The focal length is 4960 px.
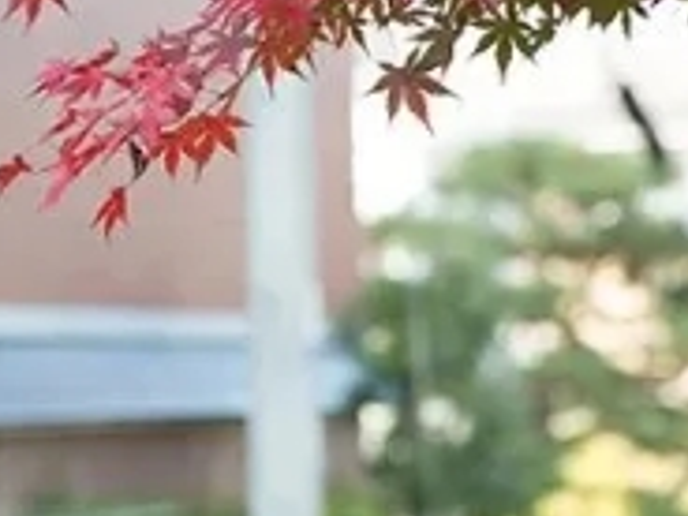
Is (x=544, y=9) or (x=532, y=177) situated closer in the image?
(x=544, y=9)

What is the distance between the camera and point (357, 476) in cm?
4727

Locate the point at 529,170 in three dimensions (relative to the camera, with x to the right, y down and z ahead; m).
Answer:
(1.67, -0.79, 44.63)

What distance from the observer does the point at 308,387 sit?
61.0 feet

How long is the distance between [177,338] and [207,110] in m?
40.3

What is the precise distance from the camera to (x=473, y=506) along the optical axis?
44082 mm

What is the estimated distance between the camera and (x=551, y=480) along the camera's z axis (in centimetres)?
4396

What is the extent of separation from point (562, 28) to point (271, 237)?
42.2 ft

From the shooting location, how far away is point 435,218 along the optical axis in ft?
146

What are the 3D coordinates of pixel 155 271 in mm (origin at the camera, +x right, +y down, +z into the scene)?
(-1739, 121, 45639)

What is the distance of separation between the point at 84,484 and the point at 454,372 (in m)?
3.96

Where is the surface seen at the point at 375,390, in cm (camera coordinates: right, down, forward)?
(29, 120, 4461)

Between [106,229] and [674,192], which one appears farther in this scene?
[674,192]

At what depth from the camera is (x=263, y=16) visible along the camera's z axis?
5141mm

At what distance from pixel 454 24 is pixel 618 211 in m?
39.8

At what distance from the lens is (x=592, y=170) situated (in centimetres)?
4456

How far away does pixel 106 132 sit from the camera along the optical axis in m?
5.25

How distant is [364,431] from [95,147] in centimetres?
3991

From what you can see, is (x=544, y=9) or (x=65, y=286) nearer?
(x=544, y=9)

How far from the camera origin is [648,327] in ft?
148

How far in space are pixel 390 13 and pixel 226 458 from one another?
134 ft
